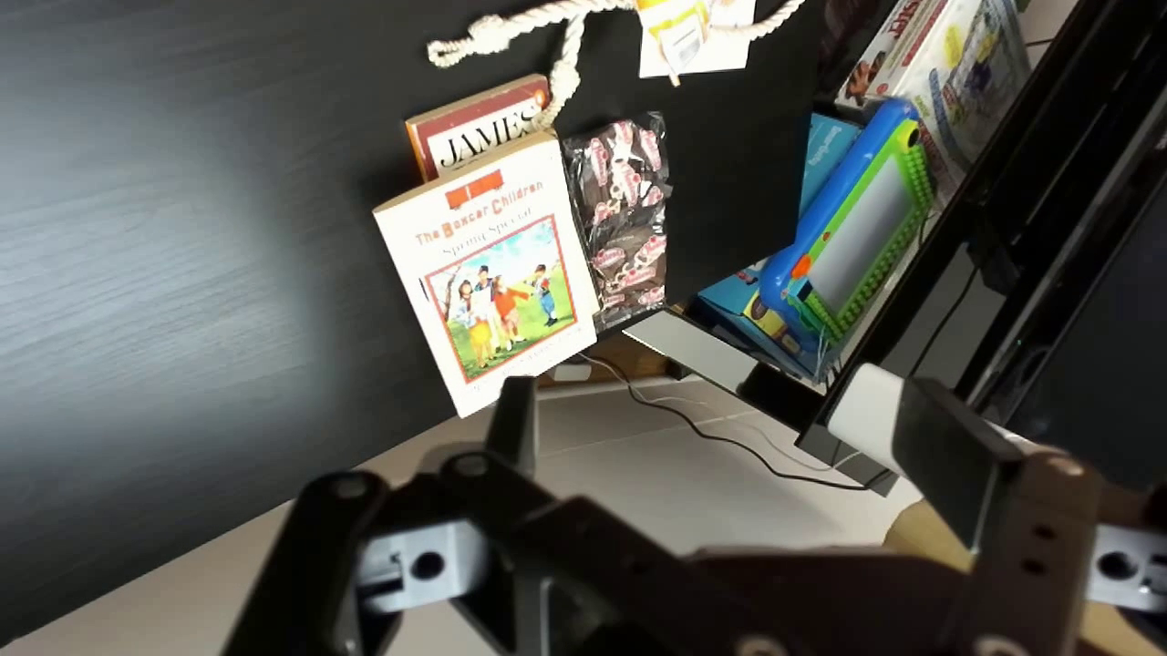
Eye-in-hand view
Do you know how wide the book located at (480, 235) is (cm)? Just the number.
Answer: 14.0
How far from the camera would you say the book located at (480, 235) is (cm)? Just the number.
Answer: 46.9
